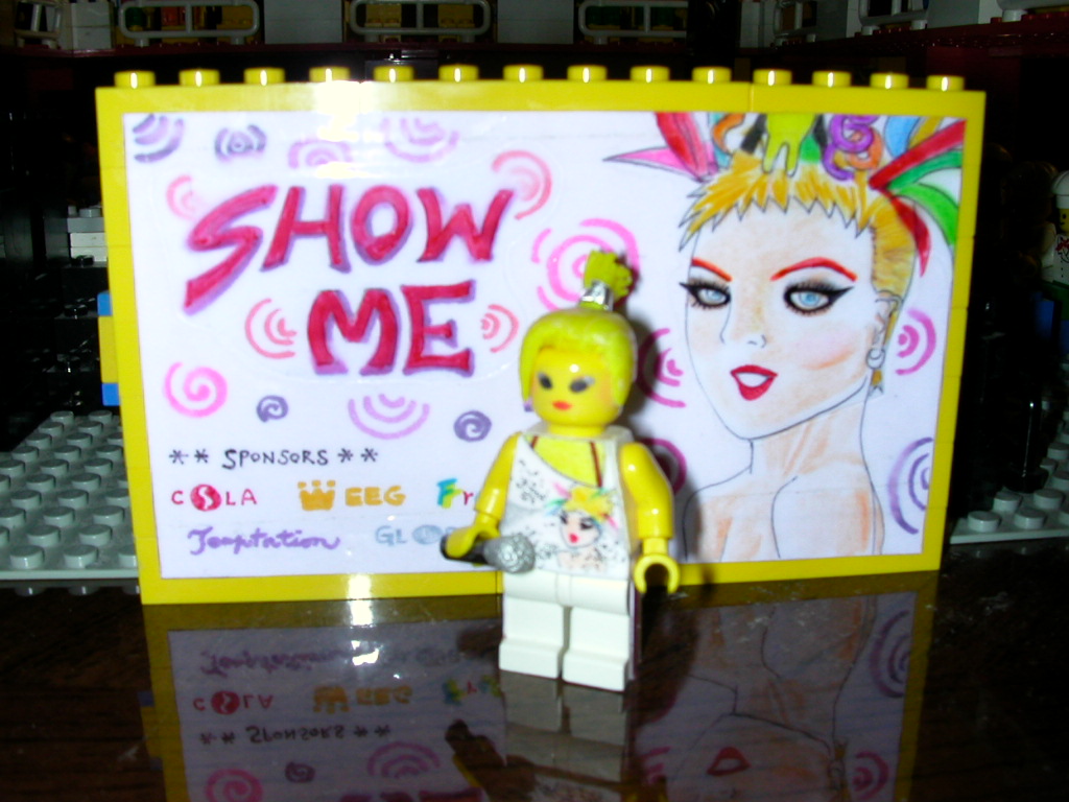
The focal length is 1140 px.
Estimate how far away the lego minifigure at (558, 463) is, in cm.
13.1
